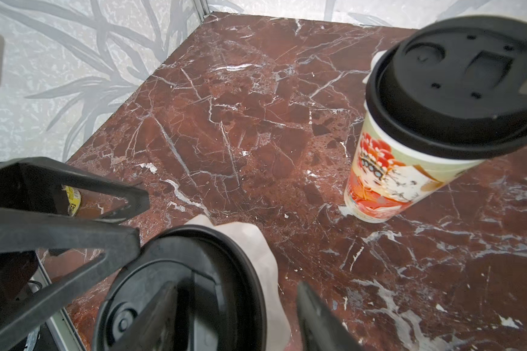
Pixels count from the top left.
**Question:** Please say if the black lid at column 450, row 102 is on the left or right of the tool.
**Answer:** From the hand's current position, the black lid at column 450, row 102 is to the right.

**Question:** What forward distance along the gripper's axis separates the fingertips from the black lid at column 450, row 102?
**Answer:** For the fingertips to be even with the black lid at column 450, row 102, the arm must advance 49 mm.

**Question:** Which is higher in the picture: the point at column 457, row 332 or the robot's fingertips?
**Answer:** In the picture, the robot's fingertips appear higher than the point at column 457, row 332.

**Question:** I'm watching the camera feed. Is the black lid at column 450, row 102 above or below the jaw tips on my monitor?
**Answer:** In the 2D image, the black lid at column 450, row 102 is above the jaw tips.

